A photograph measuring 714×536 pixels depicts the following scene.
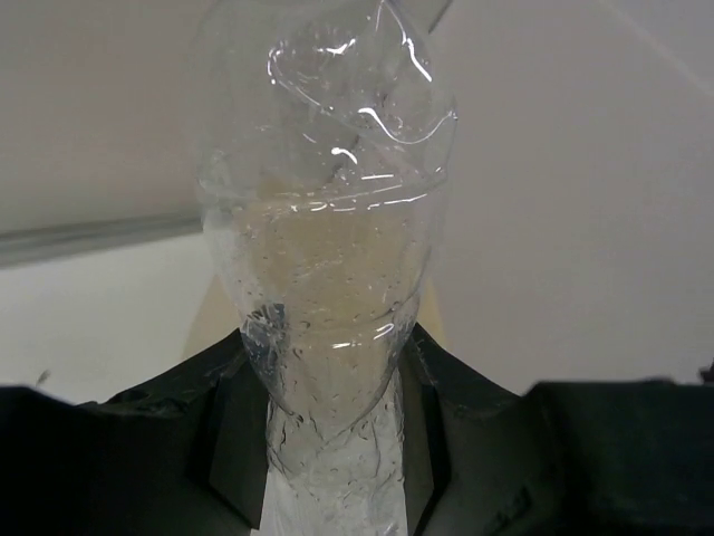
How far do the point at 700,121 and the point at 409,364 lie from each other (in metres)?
0.570

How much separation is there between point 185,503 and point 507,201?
651 mm

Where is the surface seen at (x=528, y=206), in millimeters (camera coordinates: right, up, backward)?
(248, 96, -633)

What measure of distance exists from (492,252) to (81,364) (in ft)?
1.867

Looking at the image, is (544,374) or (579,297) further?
(544,374)

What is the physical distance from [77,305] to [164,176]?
20.5 centimetres

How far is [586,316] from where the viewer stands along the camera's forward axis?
2.005 ft

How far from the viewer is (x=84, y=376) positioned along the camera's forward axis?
47.3 centimetres

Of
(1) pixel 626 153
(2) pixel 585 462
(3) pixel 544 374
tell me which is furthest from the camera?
(3) pixel 544 374

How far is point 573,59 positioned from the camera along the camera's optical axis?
21.99 inches

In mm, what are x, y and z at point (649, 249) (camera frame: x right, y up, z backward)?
(369, 28, -546)

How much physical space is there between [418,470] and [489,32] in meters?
0.677

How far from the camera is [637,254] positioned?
0.556 meters

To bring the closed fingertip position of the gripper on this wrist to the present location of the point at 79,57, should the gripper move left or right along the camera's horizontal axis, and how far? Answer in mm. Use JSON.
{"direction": "left", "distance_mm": 255}

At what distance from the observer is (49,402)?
4.1 cm

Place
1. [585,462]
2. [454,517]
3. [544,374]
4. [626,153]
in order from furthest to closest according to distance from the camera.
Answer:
[544,374], [626,153], [454,517], [585,462]

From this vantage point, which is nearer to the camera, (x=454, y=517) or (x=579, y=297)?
(x=454, y=517)

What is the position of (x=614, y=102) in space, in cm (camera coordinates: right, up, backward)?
(32.0, 21.1, -54.0)

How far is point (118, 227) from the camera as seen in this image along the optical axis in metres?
0.613

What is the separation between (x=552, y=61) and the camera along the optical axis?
1.887 feet

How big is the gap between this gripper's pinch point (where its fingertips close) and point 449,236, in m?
0.603

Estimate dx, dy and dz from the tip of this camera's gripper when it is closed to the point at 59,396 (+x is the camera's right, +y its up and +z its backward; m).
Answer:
(-0.301, -0.112, -0.299)

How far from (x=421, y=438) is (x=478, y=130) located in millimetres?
646

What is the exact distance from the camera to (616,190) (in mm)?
557

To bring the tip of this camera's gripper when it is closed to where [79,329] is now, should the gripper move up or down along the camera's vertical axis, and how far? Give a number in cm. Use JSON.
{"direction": "down", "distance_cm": 5.0}

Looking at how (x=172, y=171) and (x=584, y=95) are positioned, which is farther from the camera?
(x=172, y=171)

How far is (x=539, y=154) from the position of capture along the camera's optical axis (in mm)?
610
